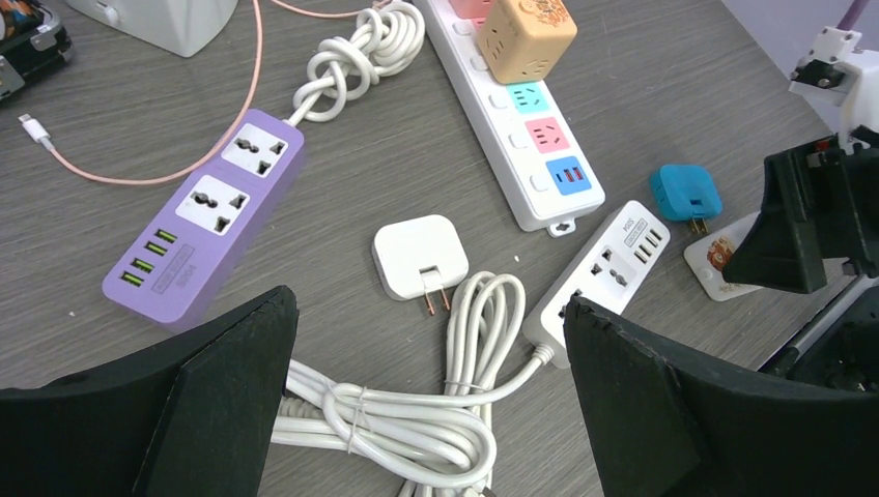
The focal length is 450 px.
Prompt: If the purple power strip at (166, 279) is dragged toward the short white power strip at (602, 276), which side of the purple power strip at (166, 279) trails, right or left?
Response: left

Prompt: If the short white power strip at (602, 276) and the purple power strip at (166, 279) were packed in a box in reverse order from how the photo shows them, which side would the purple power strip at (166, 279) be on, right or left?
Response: right

